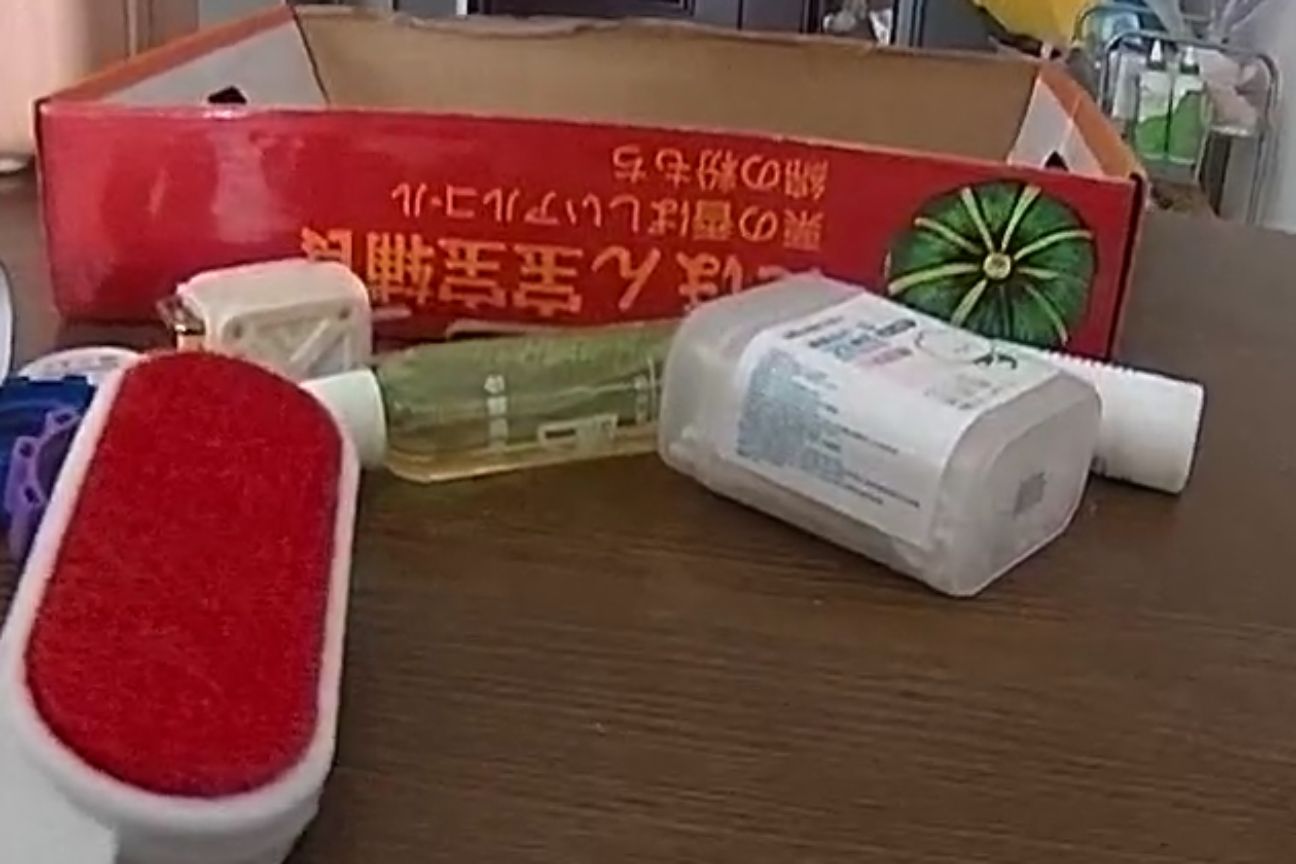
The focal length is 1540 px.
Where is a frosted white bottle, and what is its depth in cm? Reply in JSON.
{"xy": [848, 416], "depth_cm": 32.2}
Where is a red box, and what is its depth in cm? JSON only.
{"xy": [507, 175], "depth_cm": 41.5}
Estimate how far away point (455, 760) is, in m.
0.268
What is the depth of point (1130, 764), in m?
0.279
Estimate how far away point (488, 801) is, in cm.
25.9
